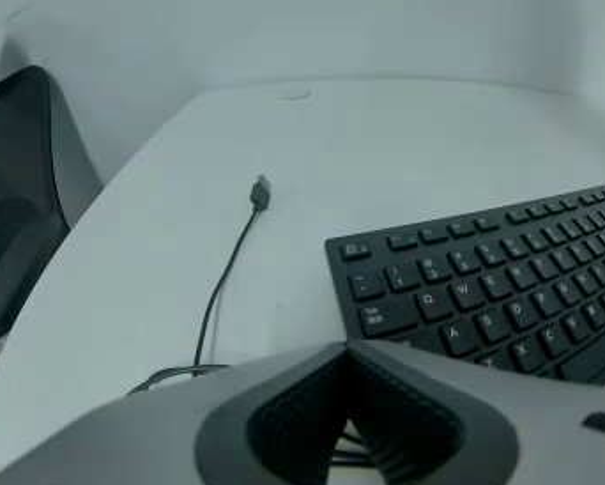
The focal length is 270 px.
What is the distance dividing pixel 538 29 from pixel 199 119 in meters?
0.676

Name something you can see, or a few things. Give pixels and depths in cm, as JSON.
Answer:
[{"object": "flat black keyboard", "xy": [522, 278], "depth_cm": 11.7}, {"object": "white desk", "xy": [367, 154], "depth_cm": 25.5}]

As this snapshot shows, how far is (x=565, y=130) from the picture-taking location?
0.261 metres

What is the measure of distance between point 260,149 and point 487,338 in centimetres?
27.3

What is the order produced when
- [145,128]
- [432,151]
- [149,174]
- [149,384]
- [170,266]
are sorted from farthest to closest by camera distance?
[145,128], [149,174], [432,151], [170,266], [149,384]

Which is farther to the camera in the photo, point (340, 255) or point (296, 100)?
point (296, 100)

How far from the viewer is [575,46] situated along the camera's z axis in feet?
0.985

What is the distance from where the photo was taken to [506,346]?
0.101 metres

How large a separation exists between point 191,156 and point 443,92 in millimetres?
406

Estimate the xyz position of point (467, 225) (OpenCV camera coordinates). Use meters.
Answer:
(0.101, -0.009, 0.145)

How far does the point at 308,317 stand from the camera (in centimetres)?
15.1

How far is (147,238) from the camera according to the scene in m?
0.213

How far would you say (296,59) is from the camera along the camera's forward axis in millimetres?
435

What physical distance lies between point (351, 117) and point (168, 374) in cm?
33.0

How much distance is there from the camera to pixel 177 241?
206mm

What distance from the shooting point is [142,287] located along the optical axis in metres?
0.179

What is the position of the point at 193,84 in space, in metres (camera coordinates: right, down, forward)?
(-0.232, -0.313, 0.481)

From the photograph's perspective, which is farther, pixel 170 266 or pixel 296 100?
pixel 296 100
